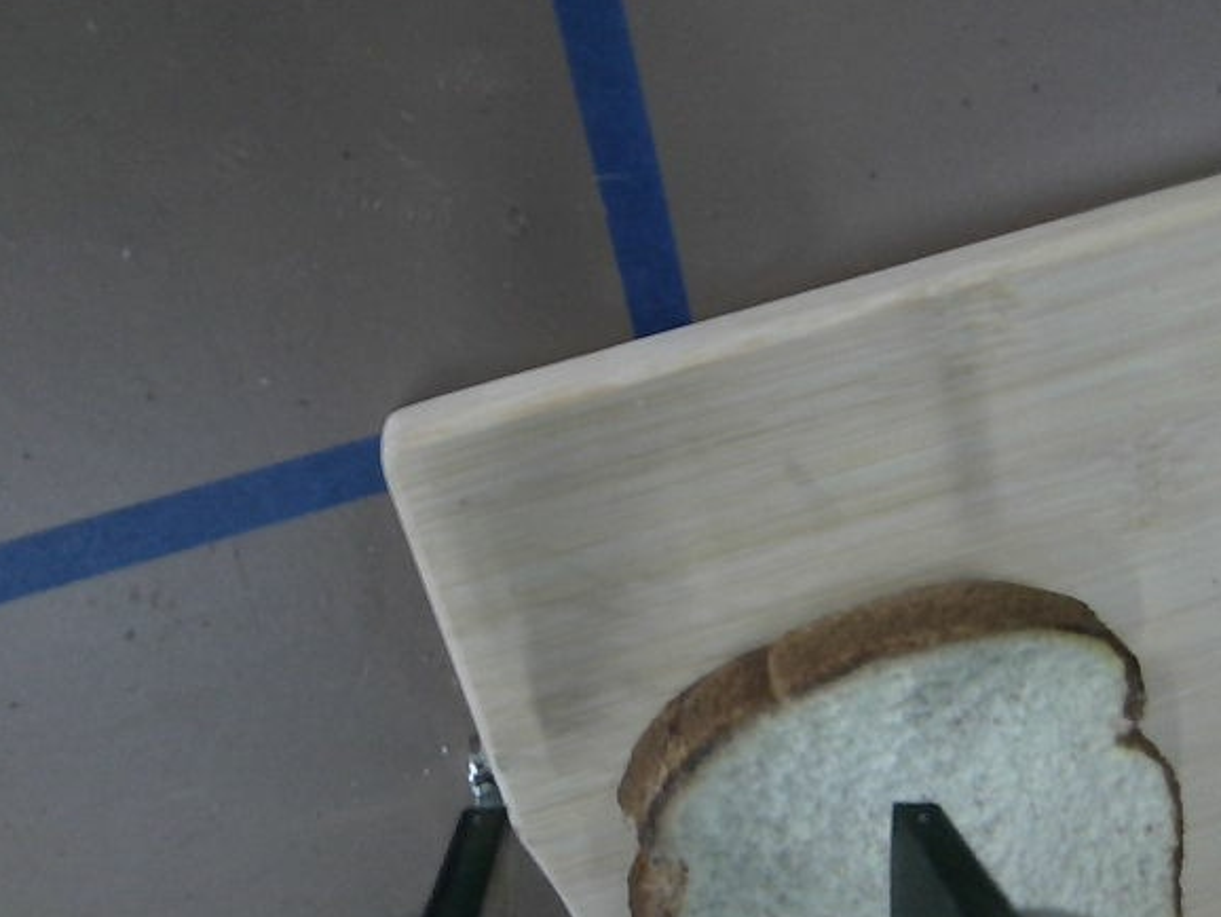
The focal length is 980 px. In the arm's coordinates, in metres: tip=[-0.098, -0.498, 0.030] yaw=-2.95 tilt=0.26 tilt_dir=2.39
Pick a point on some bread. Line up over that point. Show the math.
Bread: at (985, 700)
Where the gripper would land: (688, 824)
Gap right in the picture ≈ 0.051 m
Gap up in the picture ≈ 0.019 m
Picture right, in the arm's axes = (cos(yaw), sin(yaw)) = (cos(-2.95), sin(-2.95)) = (-0.982, -0.190)
Picture up, in the arm's axes = (-sin(yaw), cos(yaw)) = (0.190, -0.982)
Move = gap right × picture right + gap up × picture up = 0.051 × (-0.982, -0.190) + 0.019 × (0.190, -0.982) = (-0.046, -0.028) m
Target = tip + move = (-0.098, -0.498) + (-0.046, -0.028) = (-0.144, -0.526) m
Length of the move = √((-0.046)² + (-0.028)²) = 0.054 m
Lined up to begin with (within 0.02 m)? 0.054 ≥ 0.02, so no
